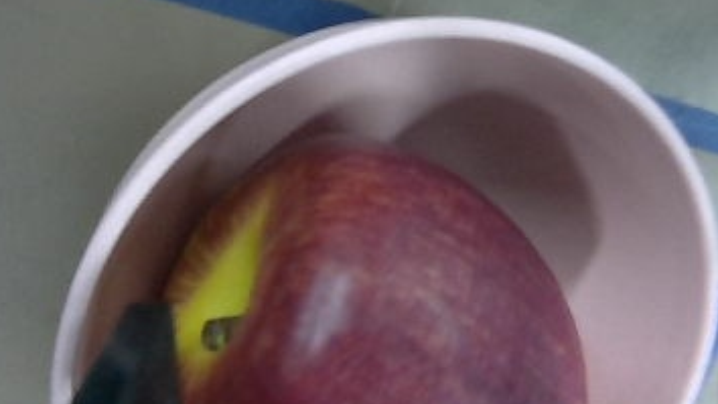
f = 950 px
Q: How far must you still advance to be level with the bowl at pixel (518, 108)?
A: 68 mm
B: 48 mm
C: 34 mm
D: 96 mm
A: C: 34 mm
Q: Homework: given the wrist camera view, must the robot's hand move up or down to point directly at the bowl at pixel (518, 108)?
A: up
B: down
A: A: up
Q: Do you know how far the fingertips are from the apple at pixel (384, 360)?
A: 15 mm.
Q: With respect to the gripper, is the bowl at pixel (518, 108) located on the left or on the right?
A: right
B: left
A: A: right
